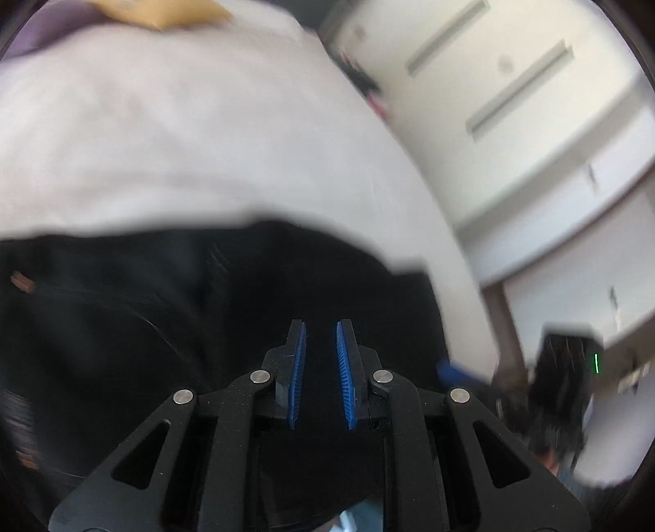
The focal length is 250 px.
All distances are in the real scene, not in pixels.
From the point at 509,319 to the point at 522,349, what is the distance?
0.34m

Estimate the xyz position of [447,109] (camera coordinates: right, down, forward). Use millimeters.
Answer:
(800, -964, 1194)

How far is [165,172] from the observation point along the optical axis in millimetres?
240

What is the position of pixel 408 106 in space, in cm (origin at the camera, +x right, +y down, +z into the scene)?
(63.0, -110.9, 142.7)

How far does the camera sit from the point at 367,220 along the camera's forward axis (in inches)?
16.57

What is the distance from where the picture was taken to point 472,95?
103.8cm

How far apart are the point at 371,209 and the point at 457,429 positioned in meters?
0.42

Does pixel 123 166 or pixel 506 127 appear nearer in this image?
pixel 123 166

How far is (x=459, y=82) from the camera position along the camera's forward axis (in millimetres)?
1088

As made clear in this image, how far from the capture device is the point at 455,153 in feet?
3.92

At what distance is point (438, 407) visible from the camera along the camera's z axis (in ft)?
0.21

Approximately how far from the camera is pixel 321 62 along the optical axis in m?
0.91

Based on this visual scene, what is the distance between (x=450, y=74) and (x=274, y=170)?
1.64 m

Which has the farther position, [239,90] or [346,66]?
[346,66]

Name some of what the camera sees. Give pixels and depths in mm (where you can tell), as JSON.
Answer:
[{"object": "black pants", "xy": [172, 311]}, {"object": "white bed", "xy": [205, 143], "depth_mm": 294}]

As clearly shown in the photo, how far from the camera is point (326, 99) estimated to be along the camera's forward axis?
2.072 ft

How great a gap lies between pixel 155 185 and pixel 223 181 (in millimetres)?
87
